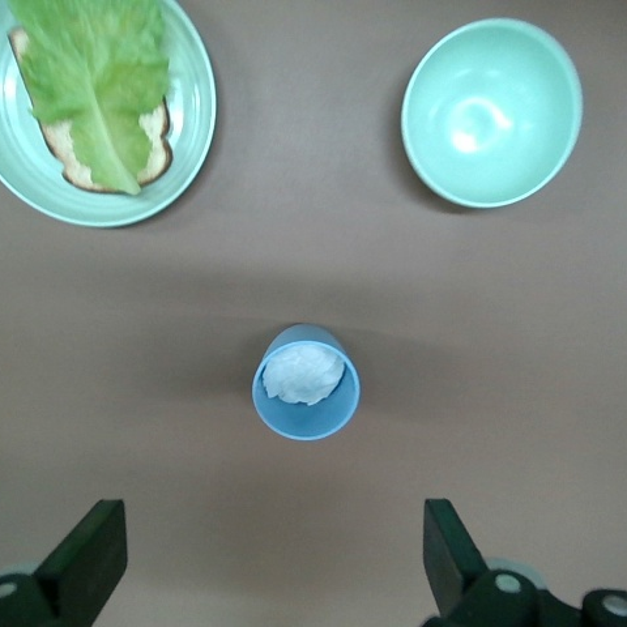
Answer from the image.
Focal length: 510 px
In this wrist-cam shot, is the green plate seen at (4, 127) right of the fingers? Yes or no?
No
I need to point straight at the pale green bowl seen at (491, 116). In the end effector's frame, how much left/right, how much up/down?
16.2 centimetres to the right, 20.7 centimetres up
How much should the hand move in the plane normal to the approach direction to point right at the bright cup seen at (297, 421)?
0.1 centimetres to the right, 4.2 centimetres down
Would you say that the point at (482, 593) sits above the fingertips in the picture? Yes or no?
No
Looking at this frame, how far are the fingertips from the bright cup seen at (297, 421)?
24.9 centimetres
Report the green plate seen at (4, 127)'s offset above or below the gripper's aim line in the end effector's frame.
19.7 centimetres up
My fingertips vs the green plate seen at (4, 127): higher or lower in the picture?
Lower
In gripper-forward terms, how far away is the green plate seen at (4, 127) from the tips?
26.4 centimetres
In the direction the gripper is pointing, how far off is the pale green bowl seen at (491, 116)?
27.4 centimetres
